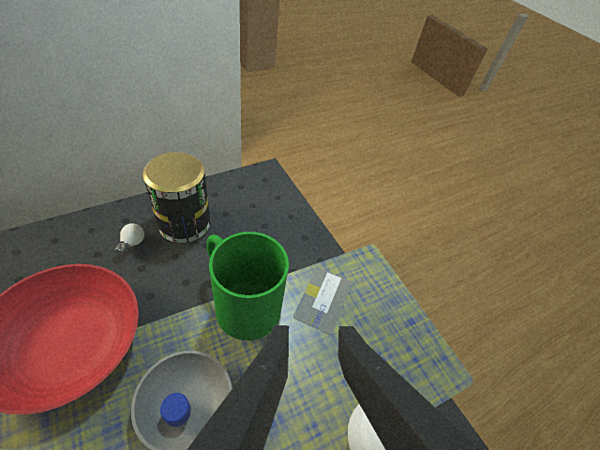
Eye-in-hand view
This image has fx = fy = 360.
Q1. Which way is the can at pixel column 178, row 196 from the fingertips, left or right, and how far? Measure in inches.
A1. left 5.9

Q2. Which horizontal and vertical shift centers the end effector on the cylinder at pixel column 175, row 410? Measure in inches.
A2. left 4.9 / down 5.6

Q3. How far must you still advance to be level with the cylinder at pixel column 175, row 410? Measure in inches. Number only.
A3. 7.4

Q4. Side offset from my fingertips to the mug at pixel column 247, row 276? Measure in inches.
A4. left 2.7

